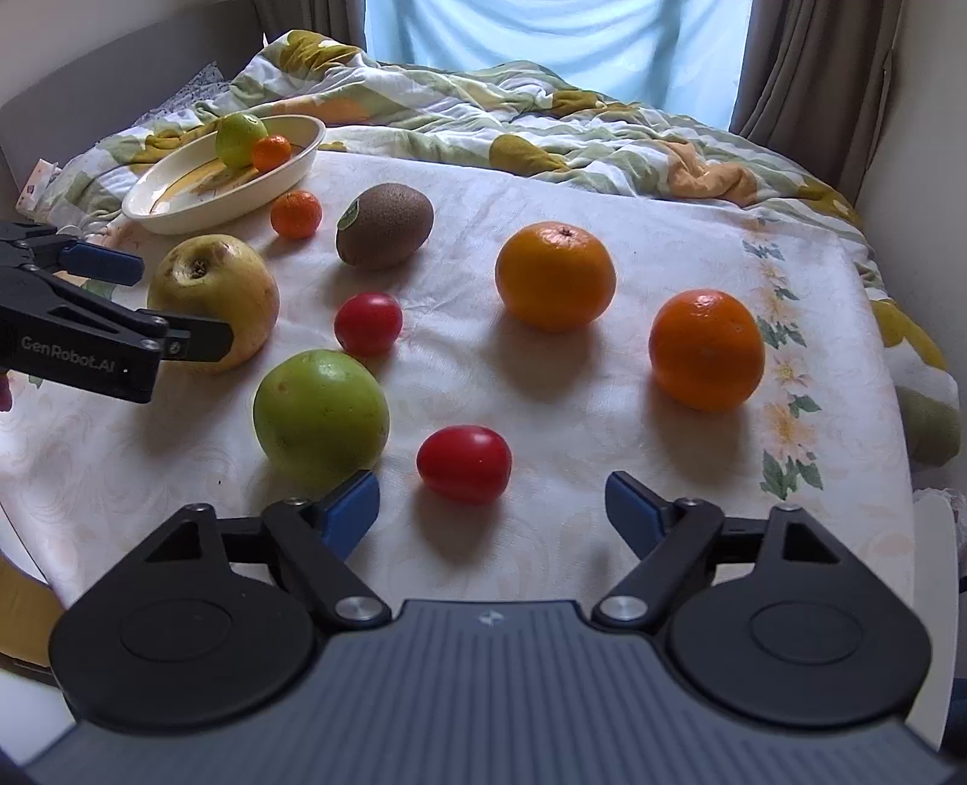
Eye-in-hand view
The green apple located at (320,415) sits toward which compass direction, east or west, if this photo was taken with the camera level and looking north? West
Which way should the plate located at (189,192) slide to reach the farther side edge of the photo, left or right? Right
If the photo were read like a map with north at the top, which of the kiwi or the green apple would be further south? The green apple
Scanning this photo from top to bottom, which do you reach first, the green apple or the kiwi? The kiwi
